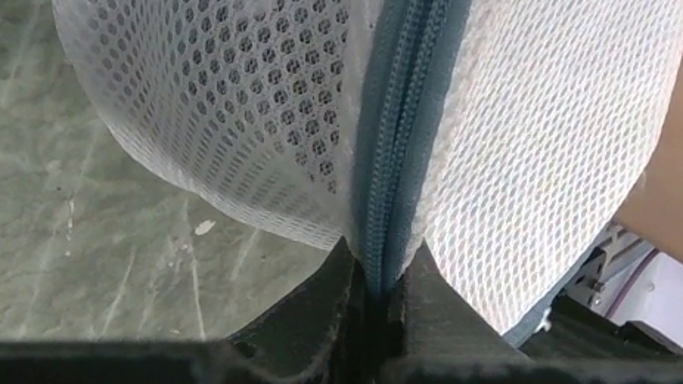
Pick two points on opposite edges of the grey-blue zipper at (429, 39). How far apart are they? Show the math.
Physical size ~ 1.3 cm
Endpoints: (378, 23), (457, 48)
Size in the image = sqrt((457 - 378)**2 + (48 - 23)**2) = 83 px
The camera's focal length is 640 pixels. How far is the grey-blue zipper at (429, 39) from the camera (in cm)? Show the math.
Distance from the camera = focal length * physical size / size in the image = 640 * 1.3 / 83 = 10.0 cm
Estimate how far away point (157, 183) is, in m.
0.23
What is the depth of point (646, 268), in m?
0.69
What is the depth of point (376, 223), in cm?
11.0
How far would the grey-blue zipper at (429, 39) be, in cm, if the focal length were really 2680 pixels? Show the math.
Distance from the camera = focal length * physical size / size in the image = 2680 * 1.3 / 83 = 42.0 cm
